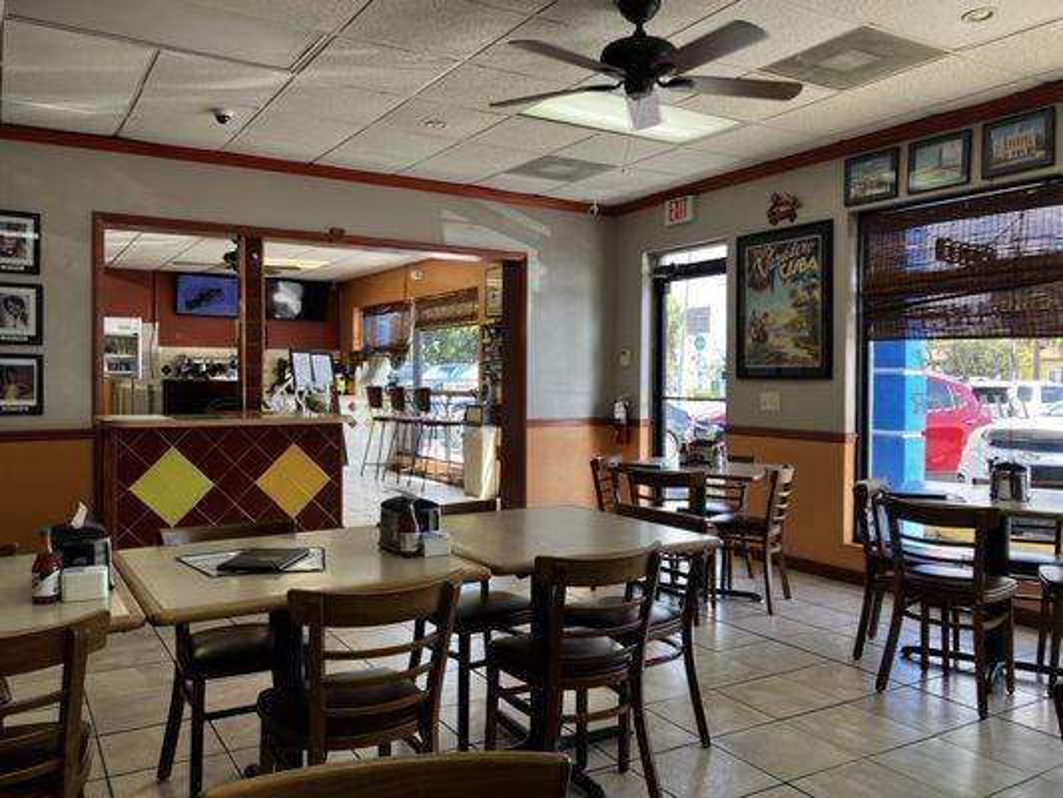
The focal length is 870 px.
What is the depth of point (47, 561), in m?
2.184
